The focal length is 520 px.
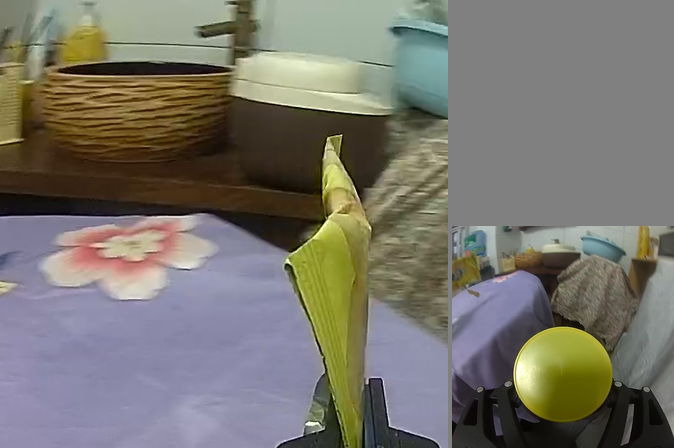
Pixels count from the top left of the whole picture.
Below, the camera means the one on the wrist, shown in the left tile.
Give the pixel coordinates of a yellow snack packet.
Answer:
[340,290]

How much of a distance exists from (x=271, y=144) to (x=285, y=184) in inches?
2.59

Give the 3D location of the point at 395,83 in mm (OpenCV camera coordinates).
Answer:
(294, -256, 853)

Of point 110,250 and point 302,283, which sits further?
point 110,250

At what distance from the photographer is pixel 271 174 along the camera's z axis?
73.3 cm

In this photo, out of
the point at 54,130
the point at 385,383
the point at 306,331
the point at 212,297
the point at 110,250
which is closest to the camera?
the point at 385,383

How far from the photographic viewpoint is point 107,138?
2.627ft

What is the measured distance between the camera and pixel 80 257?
0.459 m

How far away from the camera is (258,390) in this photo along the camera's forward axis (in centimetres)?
31.4

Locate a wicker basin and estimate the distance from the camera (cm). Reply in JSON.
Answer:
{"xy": [138, 106], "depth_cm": 77.1}

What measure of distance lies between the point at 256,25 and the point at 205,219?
66.4 centimetres

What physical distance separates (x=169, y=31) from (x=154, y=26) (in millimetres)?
41

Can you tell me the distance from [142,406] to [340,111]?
1.607 ft

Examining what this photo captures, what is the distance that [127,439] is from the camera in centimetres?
27.5

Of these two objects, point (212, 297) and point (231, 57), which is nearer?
point (212, 297)

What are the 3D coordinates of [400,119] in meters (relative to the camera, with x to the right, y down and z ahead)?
(0.310, -0.193, 0.871)

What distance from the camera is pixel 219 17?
1103 mm

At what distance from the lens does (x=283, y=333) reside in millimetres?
368

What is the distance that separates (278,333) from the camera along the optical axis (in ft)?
1.209
